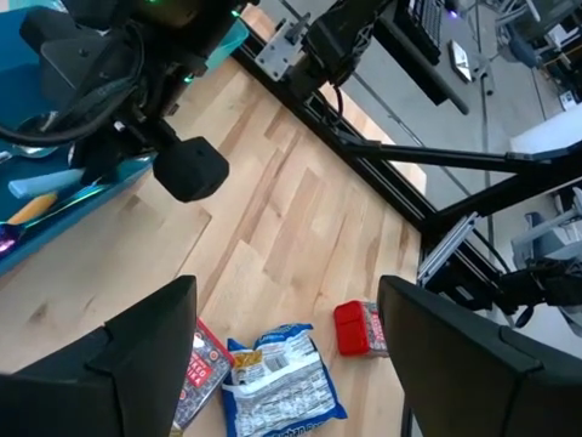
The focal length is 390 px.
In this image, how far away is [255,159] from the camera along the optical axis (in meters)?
0.560

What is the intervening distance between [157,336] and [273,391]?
34.1 cm

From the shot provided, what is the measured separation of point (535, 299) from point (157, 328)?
2.948ft

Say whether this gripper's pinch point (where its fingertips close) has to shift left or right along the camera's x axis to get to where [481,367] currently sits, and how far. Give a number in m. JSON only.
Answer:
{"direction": "right", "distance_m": 0.032}

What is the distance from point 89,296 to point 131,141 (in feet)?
0.498

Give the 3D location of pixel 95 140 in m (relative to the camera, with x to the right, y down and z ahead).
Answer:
(-0.160, -0.064, 0.307)

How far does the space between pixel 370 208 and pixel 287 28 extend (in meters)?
0.361

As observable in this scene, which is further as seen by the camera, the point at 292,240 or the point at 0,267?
the point at 292,240

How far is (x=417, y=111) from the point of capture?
10.913ft

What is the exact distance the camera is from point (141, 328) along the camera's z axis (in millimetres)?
70

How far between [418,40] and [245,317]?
0.867m

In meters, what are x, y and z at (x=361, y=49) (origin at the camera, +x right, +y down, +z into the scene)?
(0.101, -0.244, 0.578)

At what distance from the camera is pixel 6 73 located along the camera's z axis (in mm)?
367

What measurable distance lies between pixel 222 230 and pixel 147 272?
0.112 meters

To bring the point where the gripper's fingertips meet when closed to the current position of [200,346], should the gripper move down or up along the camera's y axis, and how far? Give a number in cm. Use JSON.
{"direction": "down", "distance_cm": 9.4}

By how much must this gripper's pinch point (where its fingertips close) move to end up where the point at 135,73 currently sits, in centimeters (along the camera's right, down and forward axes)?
(-10.2, -11.5, 13.9)

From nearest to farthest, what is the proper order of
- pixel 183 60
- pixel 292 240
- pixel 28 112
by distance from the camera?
pixel 183 60 < pixel 28 112 < pixel 292 240

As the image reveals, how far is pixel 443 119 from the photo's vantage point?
358.7 centimetres

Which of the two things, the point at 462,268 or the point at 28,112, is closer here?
the point at 28,112

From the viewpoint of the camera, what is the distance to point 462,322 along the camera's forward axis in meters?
0.079

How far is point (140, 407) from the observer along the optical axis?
0.064 metres

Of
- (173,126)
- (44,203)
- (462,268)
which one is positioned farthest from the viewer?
(462,268)

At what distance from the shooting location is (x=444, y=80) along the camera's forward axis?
104.5cm

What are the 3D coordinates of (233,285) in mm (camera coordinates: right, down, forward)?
(-67, 77, 448)

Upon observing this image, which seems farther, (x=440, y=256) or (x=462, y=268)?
(x=462, y=268)

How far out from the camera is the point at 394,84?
3268 millimetres

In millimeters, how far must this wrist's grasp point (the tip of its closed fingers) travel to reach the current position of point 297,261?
422
